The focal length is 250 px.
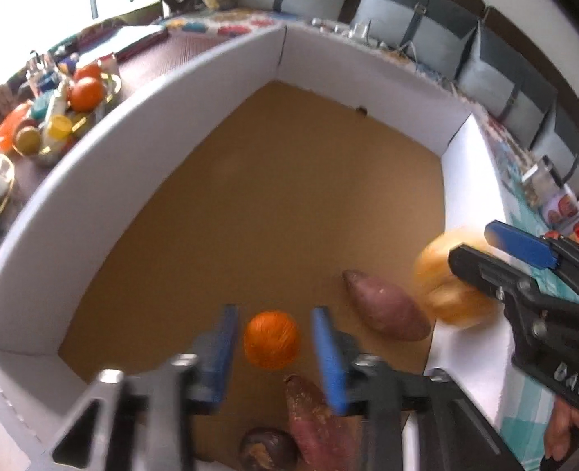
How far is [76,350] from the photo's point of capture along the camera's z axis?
128 millimetres

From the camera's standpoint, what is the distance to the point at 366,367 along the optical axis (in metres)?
0.070

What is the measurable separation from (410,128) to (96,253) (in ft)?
1.344

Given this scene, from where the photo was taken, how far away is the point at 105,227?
155 mm

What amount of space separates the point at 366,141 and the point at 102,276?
0.327m

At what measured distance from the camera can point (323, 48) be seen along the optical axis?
0.277 metres

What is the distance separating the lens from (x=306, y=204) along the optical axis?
233 mm

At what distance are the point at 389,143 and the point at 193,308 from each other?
1.020ft

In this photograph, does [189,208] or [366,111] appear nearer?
[189,208]

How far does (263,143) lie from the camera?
0.262 m

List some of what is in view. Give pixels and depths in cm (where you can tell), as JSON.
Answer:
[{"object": "box", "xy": [84, 197], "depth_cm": 12.2}, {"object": "mandarin", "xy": [272, 340]}]

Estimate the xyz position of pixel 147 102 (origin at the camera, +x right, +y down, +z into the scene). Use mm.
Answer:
(-98, -96, 140)

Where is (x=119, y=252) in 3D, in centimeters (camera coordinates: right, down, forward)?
(-13.9, 1.2, 17.4)

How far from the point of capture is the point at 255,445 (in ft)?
0.383

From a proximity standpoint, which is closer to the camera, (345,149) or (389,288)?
(389,288)

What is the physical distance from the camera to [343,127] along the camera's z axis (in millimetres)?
307

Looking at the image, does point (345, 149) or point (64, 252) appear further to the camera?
point (345, 149)

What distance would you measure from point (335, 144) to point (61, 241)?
287 mm
